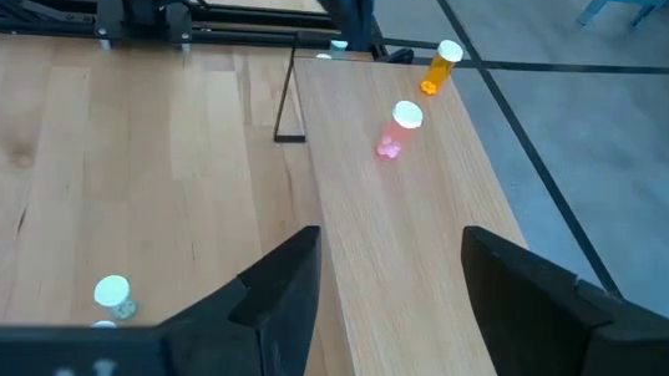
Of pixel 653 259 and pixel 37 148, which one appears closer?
pixel 37 148

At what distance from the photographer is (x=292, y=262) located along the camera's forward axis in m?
0.086

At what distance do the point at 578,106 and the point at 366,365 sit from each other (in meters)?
2.555

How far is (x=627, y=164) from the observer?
2.113 m

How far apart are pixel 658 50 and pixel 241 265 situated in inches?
151.56

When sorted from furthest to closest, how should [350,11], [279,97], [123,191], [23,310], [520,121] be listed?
1. [520,121]
2. [279,97]
3. [123,191]
4. [23,310]
5. [350,11]

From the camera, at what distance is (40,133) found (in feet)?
1.592

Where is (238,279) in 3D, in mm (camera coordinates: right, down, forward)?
(-18, 18, 78)

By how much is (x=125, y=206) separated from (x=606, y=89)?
2919 millimetres

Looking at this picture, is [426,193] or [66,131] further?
[66,131]

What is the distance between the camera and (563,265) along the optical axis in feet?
5.322

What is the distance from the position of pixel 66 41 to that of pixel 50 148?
0.621 ft

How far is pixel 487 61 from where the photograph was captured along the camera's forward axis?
2.325m

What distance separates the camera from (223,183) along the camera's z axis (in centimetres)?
50.9

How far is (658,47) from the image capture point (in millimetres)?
3015

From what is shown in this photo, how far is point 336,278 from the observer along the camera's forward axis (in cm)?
31.9

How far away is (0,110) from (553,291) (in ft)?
2.032

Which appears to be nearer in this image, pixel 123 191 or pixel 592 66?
pixel 123 191

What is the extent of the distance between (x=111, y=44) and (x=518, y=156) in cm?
182.7

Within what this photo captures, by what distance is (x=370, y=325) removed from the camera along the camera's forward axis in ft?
1.001

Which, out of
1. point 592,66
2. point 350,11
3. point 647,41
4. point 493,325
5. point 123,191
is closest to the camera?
point 493,325

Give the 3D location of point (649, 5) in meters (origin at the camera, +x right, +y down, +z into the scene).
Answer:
(2.440, -1.413, 2.938)

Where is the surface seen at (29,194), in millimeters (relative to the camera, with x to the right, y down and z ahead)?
(-333, 7, 444)
